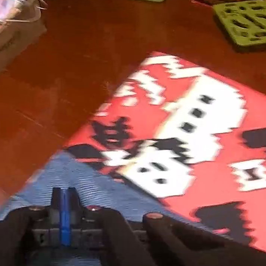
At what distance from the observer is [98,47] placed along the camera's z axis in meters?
1.149

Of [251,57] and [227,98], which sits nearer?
[227,98]

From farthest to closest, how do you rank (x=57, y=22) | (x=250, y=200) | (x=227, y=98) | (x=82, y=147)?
(x=57, y=22)
(x=227, y=98)
(x=82, y=147)
(x=250, y=200)

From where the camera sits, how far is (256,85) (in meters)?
0.955

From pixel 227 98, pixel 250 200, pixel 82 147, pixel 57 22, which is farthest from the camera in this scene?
pixel 57 22

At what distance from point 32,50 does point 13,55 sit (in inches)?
4.01

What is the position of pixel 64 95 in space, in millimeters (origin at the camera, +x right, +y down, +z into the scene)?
(-248, -137, 987)

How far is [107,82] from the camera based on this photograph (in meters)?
1.013

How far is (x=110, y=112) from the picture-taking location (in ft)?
0.743

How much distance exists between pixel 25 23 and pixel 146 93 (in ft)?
3.560

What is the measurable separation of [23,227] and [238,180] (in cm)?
15.7

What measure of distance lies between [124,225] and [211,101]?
17.3cm

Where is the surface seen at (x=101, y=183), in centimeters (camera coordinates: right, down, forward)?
(-1.8, 3.0, 16.3)

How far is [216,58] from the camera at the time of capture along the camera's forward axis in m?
1.056

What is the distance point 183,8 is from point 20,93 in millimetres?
913

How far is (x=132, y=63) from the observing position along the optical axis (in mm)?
1072

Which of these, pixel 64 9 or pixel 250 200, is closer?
pixel 250 200

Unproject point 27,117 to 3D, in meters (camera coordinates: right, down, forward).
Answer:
(-0.371, -0.057, 0.938)

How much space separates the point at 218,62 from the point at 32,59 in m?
0.786

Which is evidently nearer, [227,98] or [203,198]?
[203,198]

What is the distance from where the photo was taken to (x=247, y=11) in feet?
3.673

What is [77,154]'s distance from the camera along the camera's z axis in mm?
202

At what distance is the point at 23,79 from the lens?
1.065 m
